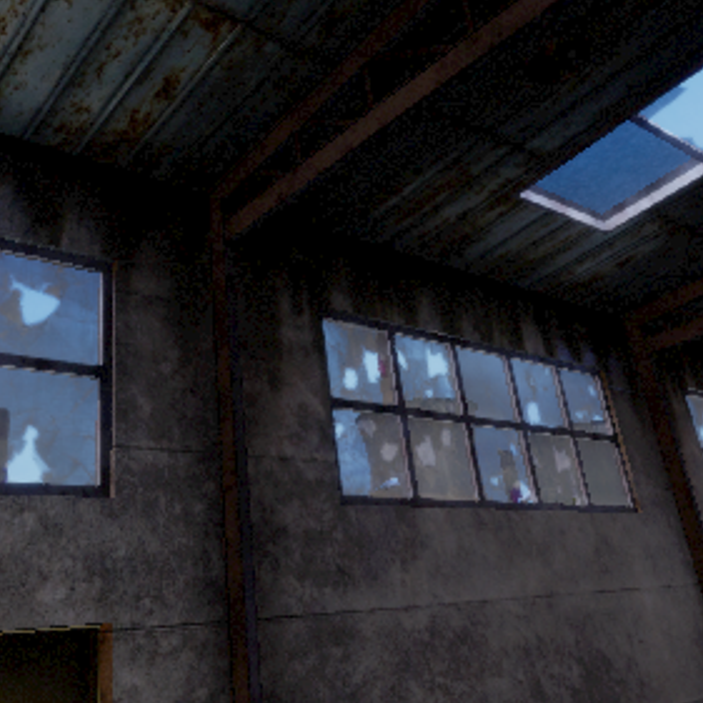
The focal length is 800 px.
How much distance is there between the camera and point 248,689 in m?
6.51

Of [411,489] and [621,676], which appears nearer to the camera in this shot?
[411,489]

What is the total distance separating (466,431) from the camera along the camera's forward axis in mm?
9836

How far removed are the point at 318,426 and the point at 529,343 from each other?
425 cm

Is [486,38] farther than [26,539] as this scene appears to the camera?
No

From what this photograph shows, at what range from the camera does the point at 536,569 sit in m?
9.78

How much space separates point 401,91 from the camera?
20.0 ft

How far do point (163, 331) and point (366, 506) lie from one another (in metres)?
2.72

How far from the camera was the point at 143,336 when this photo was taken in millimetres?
7079

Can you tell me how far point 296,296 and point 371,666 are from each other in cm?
360

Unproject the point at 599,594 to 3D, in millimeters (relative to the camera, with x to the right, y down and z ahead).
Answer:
(2974, 2868, 10449)

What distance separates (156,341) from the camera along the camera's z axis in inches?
282

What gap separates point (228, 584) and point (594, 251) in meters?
6.81

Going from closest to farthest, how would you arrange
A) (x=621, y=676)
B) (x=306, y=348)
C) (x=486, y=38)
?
(x=486, y=38)
(x=306, y=348)
(x=621, y=676)

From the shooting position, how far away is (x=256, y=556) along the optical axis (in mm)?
7210

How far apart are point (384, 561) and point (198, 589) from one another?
2.14 meters

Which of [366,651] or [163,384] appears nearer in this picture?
[163,384]

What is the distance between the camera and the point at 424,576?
27.9 ft

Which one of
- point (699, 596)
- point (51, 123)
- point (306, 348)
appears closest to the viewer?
point (51, 123)

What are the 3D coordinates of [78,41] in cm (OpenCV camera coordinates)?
(-216, -246, 593)

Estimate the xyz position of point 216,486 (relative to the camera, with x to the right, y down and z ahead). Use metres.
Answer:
(-1.20, 1.13, 7.14)

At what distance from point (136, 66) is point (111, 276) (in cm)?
190

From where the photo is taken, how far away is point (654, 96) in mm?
8029
